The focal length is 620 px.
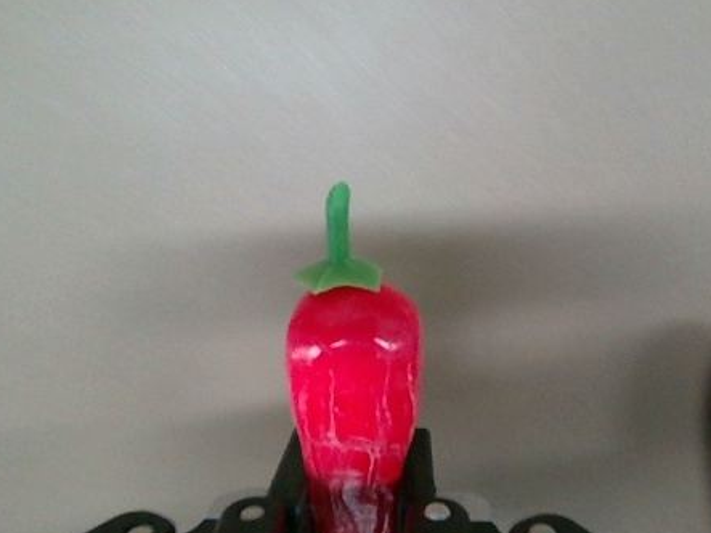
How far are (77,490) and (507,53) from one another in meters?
0.216

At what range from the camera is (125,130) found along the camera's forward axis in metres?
0.211

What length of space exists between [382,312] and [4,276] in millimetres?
157

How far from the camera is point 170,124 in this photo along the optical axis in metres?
0.210

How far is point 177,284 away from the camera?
0.220m

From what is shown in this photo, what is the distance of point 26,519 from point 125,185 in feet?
0.417

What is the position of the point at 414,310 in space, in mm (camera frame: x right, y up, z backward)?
(13, -9, -135)

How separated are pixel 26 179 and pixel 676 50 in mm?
224

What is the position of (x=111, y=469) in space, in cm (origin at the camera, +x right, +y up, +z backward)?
(-8.7, -7.2, -23.2)

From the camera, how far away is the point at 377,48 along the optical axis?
0.203 meters

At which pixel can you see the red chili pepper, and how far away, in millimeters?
(357, 358), 123 millimeters

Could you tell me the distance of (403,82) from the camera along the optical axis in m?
0.205

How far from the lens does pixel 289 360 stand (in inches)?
5.08

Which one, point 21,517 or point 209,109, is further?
point 21,517

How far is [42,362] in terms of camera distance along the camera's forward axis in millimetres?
226

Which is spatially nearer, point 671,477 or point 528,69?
point 528,69

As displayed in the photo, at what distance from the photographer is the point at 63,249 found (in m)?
0.219
